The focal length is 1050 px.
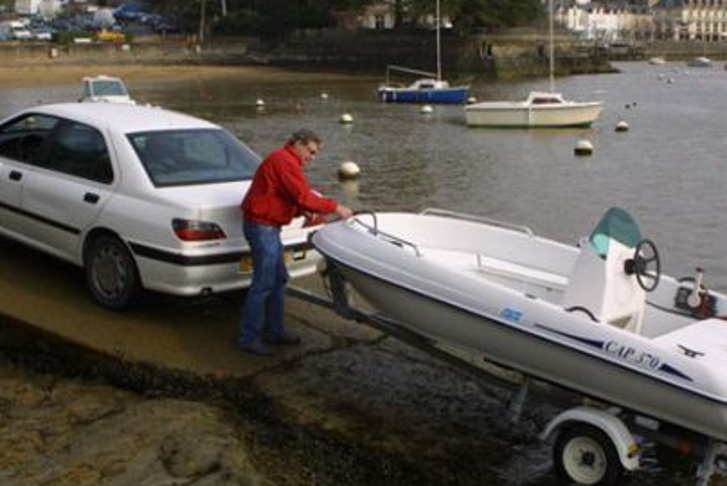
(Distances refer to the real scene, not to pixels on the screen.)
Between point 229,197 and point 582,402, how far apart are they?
3108 millimetres

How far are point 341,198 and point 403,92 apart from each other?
34.2 metres

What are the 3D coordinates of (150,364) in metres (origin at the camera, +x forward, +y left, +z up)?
(7.38, 1.49, -0.85)

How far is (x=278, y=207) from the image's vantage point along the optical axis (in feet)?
24.8

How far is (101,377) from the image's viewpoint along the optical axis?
743 cm

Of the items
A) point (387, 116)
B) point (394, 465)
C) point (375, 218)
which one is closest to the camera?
point (394, 465)

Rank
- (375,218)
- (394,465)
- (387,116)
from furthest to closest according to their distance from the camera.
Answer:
1. (387,116)
2. (375,218)
3. (394,465)

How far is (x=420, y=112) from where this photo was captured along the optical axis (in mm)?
50225

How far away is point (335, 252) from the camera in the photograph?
7.37m

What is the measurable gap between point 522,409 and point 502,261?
1.59m

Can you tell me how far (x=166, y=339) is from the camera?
310 inches

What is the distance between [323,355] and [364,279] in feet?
3.34

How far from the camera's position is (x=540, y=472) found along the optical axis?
6.69m

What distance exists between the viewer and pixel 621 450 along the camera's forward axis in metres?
6.16

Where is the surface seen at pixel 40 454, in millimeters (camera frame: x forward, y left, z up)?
(6173, 1882, -1233)

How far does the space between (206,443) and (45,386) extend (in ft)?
5.35

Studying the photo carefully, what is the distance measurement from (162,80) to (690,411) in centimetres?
7205

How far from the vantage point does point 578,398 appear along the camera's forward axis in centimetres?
669

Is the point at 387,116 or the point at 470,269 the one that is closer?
the point at 470,269

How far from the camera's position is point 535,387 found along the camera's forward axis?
22.1ft

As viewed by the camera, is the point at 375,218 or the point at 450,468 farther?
the point at 375,218

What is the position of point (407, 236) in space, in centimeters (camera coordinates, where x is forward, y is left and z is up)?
(842, -35, 5)

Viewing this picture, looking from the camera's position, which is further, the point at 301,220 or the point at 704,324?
the point at 301,220
